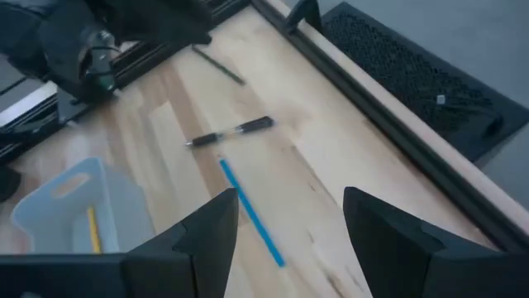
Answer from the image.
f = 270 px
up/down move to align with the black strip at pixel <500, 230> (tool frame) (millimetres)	98 down
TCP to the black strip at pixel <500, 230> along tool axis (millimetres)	106
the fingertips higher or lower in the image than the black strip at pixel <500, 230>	higher
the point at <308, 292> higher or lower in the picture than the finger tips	lower
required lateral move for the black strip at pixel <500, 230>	right
